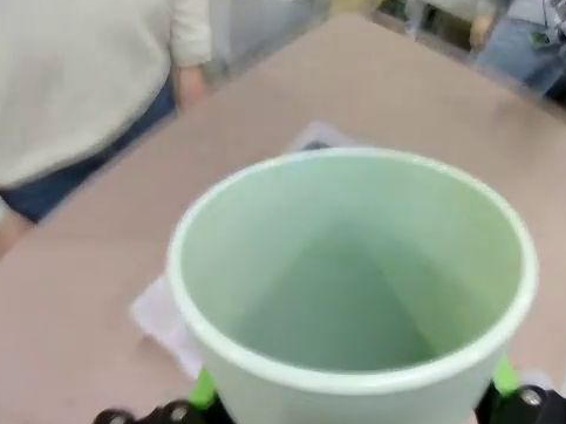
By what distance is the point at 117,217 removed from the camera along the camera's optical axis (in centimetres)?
47.8

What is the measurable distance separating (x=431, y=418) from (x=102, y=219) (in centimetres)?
46.9

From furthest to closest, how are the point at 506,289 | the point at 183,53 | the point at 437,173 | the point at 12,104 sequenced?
the point at 183,53
the point at 12,104
the point at 437,173
the point at 506,289

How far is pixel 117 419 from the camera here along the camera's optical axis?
0.094 m

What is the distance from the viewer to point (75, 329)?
1.287ft

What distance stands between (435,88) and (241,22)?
1.989ft

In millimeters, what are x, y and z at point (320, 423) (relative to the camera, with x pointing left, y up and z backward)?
(-6, -40, -74)

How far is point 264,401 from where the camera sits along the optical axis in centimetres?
7.6

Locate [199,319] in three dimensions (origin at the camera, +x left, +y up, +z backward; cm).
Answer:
(1.7, -2.1, -8.0)

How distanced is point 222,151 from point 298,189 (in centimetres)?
44.0

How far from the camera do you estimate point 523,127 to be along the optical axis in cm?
64.9

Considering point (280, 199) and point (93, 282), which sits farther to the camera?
point (93, 282)

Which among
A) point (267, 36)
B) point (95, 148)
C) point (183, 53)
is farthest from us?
point (267, 36)

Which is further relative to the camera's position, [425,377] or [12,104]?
[12,104]

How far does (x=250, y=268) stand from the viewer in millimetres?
127

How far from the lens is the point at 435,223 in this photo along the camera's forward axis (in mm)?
118

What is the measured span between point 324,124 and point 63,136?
356 millimetres

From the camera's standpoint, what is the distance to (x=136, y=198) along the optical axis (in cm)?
49.6

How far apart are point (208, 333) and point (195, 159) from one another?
48.1cm

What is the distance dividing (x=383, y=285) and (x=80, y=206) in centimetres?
44.7

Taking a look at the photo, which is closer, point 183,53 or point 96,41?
point 96,41

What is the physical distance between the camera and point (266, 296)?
0.446 feet

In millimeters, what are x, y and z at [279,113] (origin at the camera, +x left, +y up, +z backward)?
(7, 144, -606)
